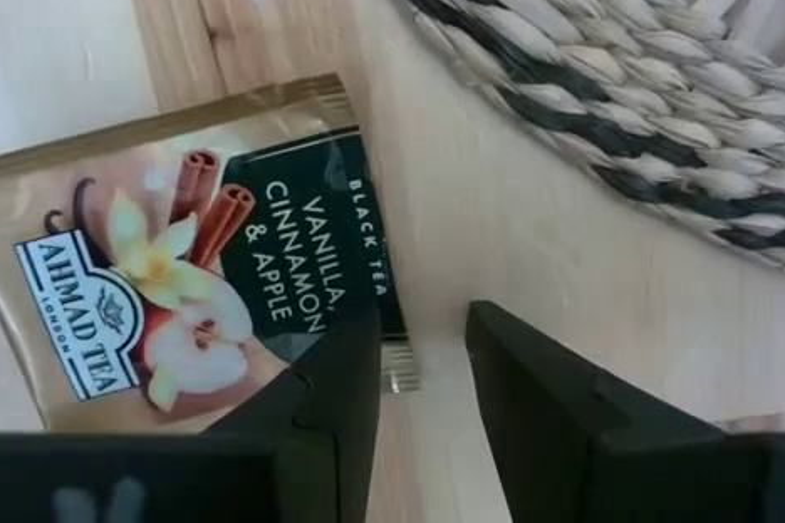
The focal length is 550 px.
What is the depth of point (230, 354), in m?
0.10
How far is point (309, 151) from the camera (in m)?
0.09
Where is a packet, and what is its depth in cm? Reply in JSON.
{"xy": [173, 232], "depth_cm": 9.3}
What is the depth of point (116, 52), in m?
0.09
